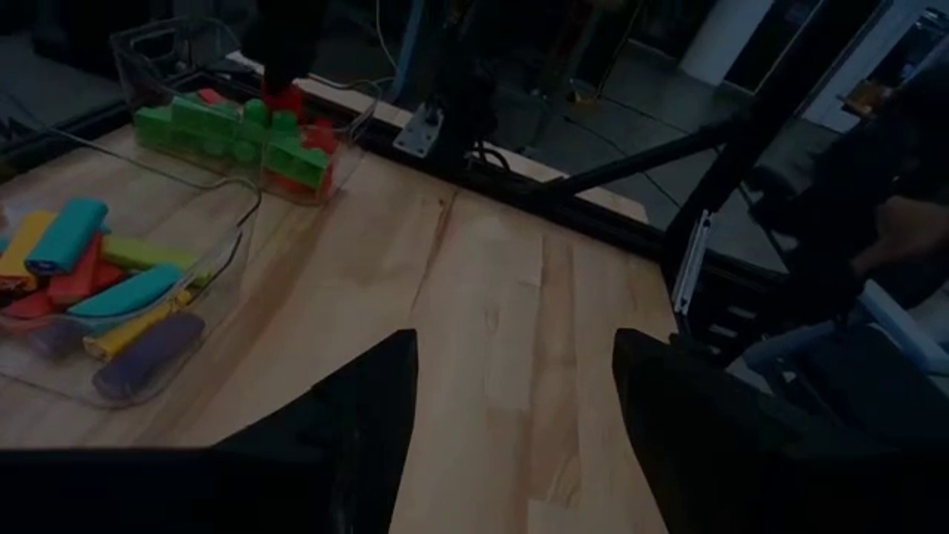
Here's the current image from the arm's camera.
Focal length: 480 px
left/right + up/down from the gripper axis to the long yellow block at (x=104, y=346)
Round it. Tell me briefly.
Move 28 cm left and 11 cm down.
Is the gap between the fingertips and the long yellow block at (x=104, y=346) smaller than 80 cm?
Yes.
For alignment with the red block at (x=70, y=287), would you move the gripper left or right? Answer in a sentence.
To line up with the red block at (x=70, y=287), the gripper must shift left.
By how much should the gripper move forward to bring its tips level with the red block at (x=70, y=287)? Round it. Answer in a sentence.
The forward offset of the red block at (x=70, y=287) from the gripper's fingertips along the approach axis is 22 cm.
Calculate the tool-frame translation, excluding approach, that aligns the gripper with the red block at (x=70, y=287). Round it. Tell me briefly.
Shift 31 cm left and 7 cm down.
